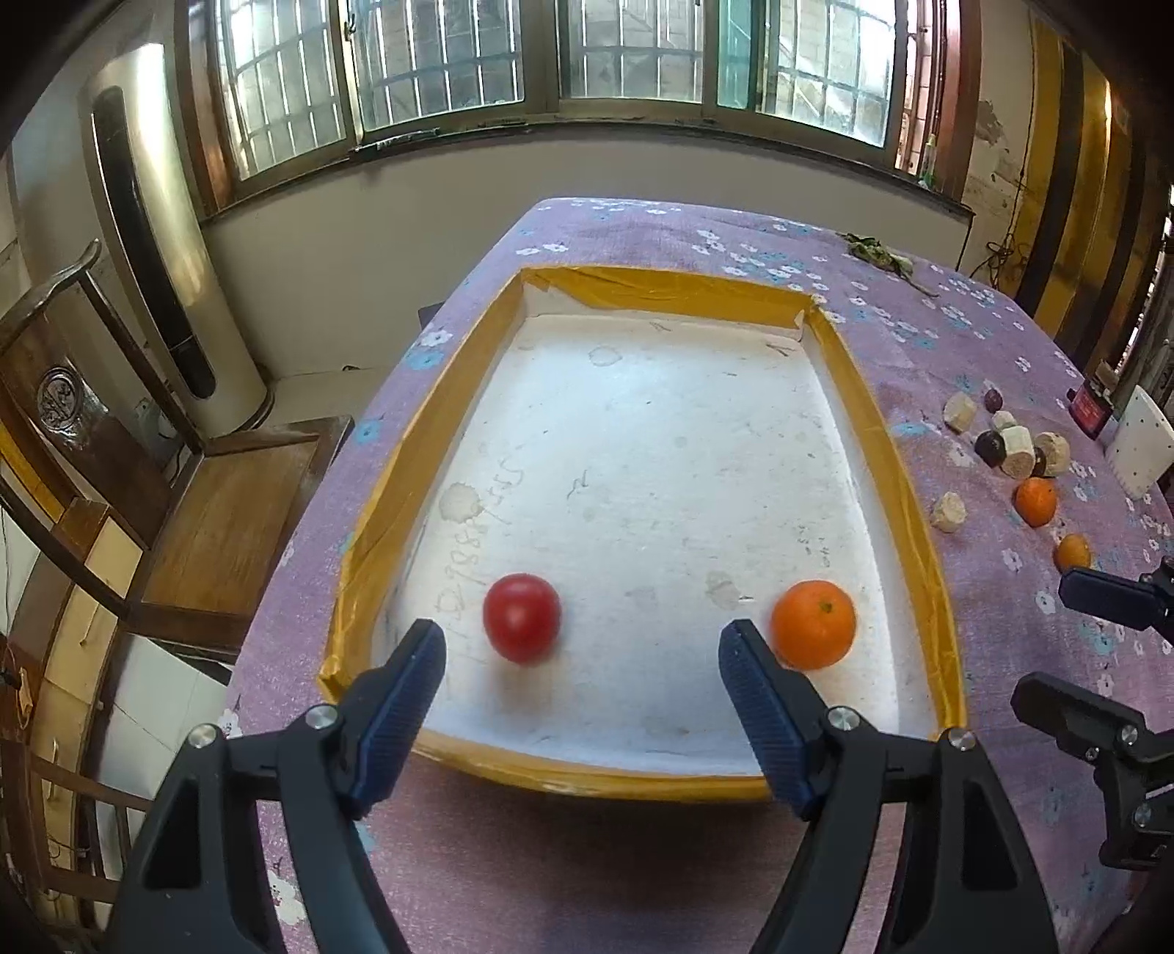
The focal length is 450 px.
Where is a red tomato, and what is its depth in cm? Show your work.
Location: (522, 617)
Edges: (522, 572), (522, 665)
Apparent span = 665 − 572 = 93 px
True span ≈ 3.4 cm
Distance from the camera = focal length × true span ÷ apparent span = 450 × 3.4 ÷ 93 = 16.5 cm
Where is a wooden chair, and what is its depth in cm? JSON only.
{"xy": [221, 500], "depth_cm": 57.8}
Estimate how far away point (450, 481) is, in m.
0.224
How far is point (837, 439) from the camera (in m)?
0.238
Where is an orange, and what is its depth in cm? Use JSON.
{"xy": [815, 624], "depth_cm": 14.1}
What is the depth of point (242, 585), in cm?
48.3
